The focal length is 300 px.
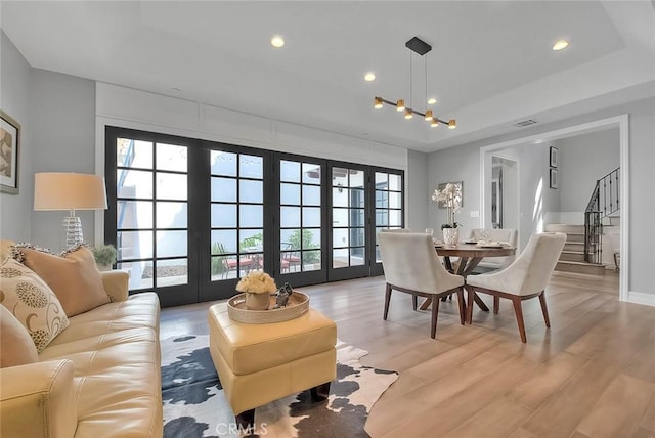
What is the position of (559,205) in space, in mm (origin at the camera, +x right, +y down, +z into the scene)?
(6235, -372, 7938)

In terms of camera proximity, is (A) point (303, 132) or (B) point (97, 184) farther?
(A) point (303, 132)

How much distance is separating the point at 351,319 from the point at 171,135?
2.97 meters

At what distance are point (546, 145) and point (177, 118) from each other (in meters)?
7.88

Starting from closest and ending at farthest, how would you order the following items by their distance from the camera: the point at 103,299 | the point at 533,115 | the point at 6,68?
the point at 103,299
the point at 6,68
the point at 533,115

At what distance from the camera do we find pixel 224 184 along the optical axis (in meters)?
3.89

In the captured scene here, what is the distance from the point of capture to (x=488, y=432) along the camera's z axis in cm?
140

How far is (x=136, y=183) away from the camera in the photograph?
3.33 m

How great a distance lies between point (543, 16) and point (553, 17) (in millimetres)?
100

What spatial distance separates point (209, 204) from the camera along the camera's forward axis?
3752 millimetres

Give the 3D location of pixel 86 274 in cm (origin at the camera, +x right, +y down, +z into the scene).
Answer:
(-155, 36, 190)

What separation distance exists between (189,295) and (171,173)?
4.90ft

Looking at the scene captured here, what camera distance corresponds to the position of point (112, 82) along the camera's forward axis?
3152 millimetres

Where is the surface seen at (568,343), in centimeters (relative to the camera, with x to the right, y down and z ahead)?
(198, 102, 242)

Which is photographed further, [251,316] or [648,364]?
[648,364]

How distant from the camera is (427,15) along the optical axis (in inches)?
106

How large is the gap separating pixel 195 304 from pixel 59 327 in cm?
221

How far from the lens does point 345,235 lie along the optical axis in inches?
200

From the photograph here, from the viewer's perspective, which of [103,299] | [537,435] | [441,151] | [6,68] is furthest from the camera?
[441,151]

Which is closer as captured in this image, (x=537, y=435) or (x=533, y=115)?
(x=537, y=435)

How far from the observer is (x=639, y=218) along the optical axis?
3.68 metres

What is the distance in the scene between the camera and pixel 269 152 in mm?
4242

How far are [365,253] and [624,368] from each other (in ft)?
11.9
